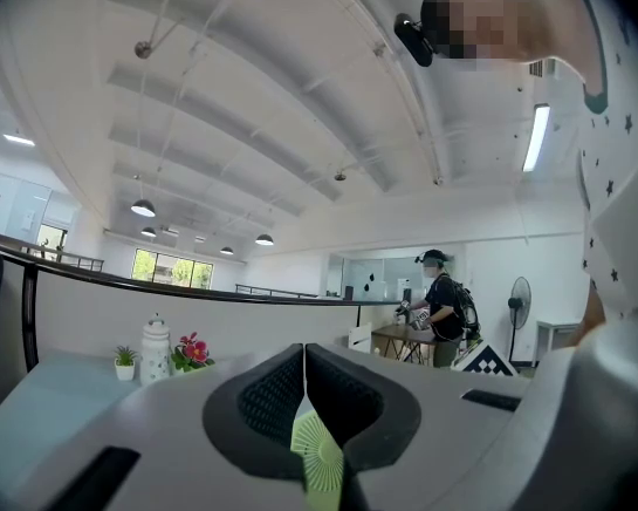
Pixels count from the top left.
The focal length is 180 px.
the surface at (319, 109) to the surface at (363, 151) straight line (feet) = 4
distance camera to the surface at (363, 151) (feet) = 10
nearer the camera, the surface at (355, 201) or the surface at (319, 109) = surface at (319, 109)
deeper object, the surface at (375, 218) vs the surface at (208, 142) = surface at (375, 218)
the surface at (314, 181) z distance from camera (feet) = 12
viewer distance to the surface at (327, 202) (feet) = 16
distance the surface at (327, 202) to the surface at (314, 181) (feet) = 4
